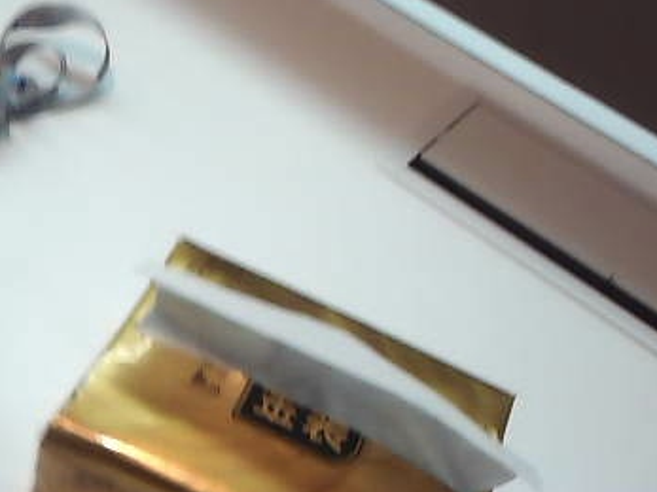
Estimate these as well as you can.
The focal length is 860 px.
which one closer to camera, the spot at (417,190) or the spot at (141,245)? Use a full sentence.

Of the spot at (417,190) and the spot at (141,245), the shallower in depth is the spot at (141,245).

which one closer to camera, the spot at (428,426) or the spot at (608,309)? Use a full sentence.

Of the spot at (428,426) and the spot at (608,309), the shallower in depth is the spot at (428,426).

which one closer to camera, the spot at (616,322) or the spot at (343,417)? Use a full sentence.

Of the spot at (616,322) and the spot at (343,417), the shallower in depth is the spot at (343,417).

What's the distance to the spot at (50,330) from the camera position? Answer in millimeters. Use a full sentence.

The depth of the spot at (50,330) is 336mm.

Determine the distance from the spot at (141,245) to the spot at (417,190). Answer in millimeters. Use a full sentence.

The actual distance between the spot at (141,245) and the spot at (417,190) is close to 159mm.

Estimate the real-world distance between the spot at (616,322) and the spot at (50,330). Answer in millimeters. Use a full sentence.

distance from the spot at (616,322) to the spot at (50,330) is roughly 275mm

Q: distance between the spot at (343,417) and the spot at (428,426)? Answer in millimeters. Use a full sentence.

The straight-line distance between the spot at (343,417) and the spot at (428,426) is 28mm.

